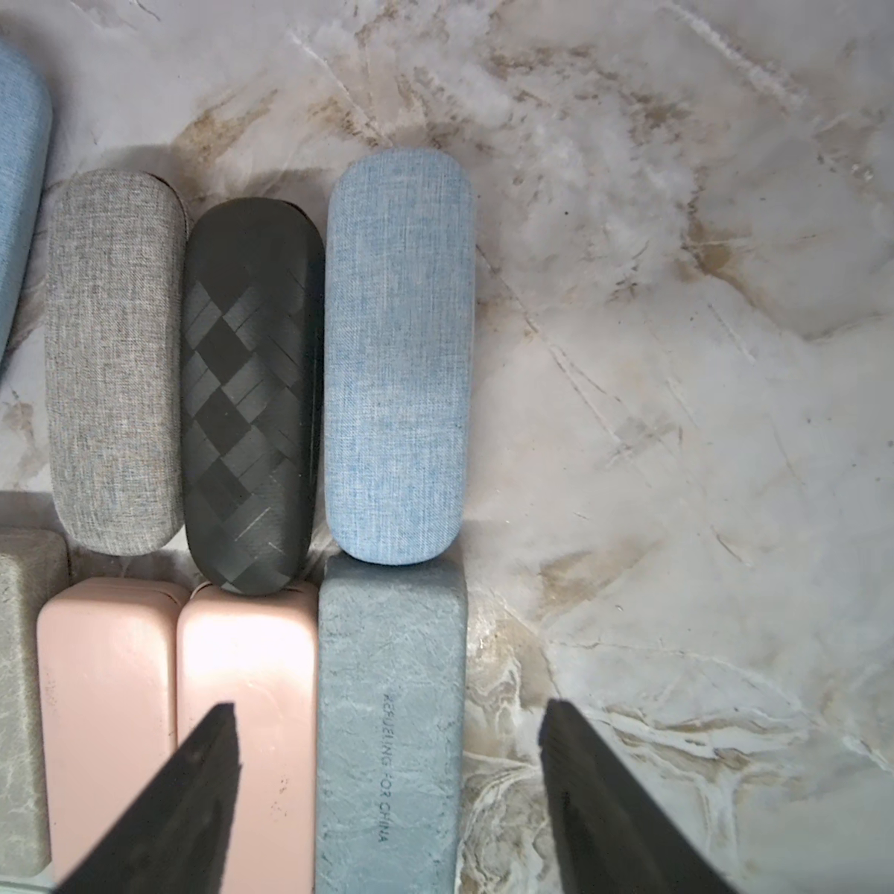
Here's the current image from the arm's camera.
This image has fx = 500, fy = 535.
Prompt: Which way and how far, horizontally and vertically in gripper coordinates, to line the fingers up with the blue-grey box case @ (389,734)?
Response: Left: 3 mm and down: 116 mm.

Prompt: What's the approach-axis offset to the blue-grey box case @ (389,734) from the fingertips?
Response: 81 mm.

